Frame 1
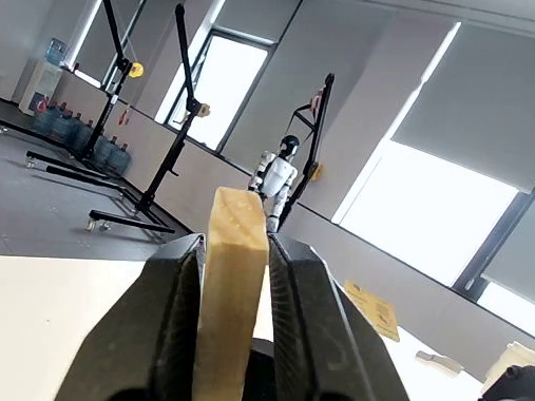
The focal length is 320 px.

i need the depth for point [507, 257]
roughly 2.277 metres

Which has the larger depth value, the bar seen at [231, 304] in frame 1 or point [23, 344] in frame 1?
point [23, 344] in frame 1

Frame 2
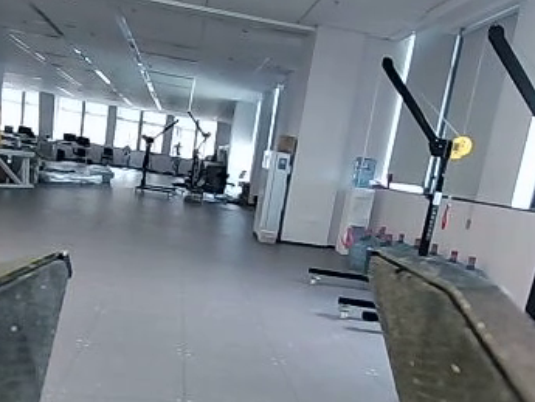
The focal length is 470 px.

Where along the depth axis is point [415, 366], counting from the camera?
roughly 0.082 metres

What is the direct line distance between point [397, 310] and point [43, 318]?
roughly 0.066 metres

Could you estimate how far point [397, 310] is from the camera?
roughly 0.088 metres

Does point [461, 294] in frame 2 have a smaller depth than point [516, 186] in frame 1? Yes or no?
yes

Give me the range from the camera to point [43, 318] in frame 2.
roughly 0.083 metres

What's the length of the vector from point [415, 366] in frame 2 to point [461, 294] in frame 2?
roughly 0.017 metres

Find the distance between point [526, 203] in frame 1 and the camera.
roughly 2.292 metres

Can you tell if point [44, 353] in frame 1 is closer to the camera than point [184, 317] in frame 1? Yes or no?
no

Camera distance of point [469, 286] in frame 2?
roughly 0.076 metres

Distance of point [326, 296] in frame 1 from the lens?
roughly 0.068 metres

